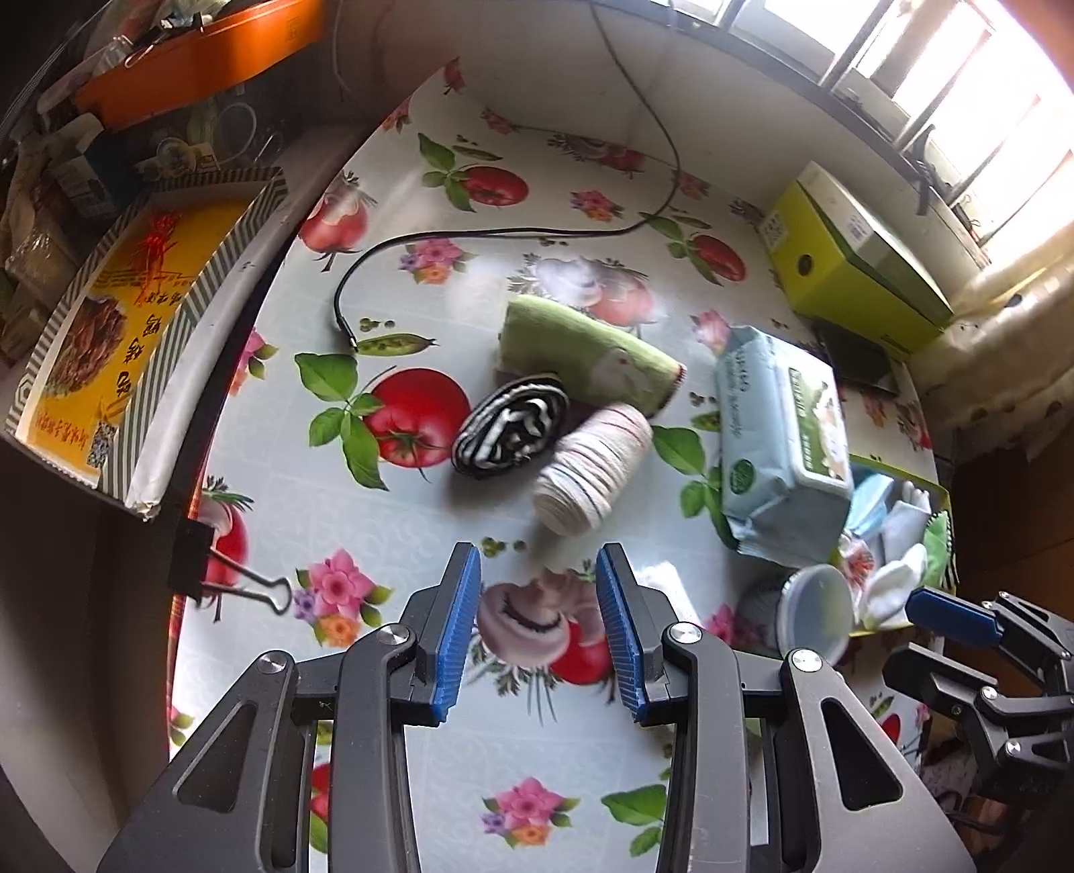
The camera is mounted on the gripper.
Can the hand, opened 6 cm, get around the black-and-white striped cloth?
A) No
B) Yes
Answer: B)
Which is further into the scene, the green box located at <844, 270> or the green towel located at <602, 364>?
A) the green box
B) the green towel
Answer: A)
Guess the length of the black-and-white striped cloth.
A) 15.8 cm
B) 7.7 cm
Answer: B)
What does the green towel located at <602, 364> measure lengthwise?
A) 10.8 cm
B) 18.0 cm
C) 30.0 cm
Answer: A)
